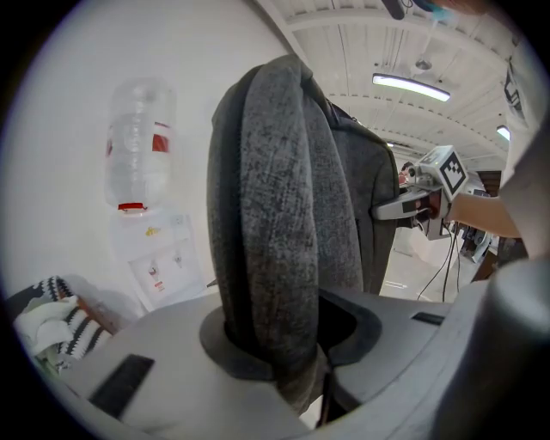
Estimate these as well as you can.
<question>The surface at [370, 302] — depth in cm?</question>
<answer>Looks like 5.5 cm.</answer>
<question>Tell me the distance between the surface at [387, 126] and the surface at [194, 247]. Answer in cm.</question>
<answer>About 372.5 cm.</answer>
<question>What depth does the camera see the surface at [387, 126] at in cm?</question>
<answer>Looks like 198.6 cm.</answer>
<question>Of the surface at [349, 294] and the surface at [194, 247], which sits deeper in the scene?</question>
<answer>The surface at [194, 247] is the farther one.</answer>
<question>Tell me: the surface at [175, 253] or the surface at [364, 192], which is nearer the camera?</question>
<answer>the surface at [364, 192]</answer>
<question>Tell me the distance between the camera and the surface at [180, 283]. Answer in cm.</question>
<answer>Roughly 44.7 cm.</answer>
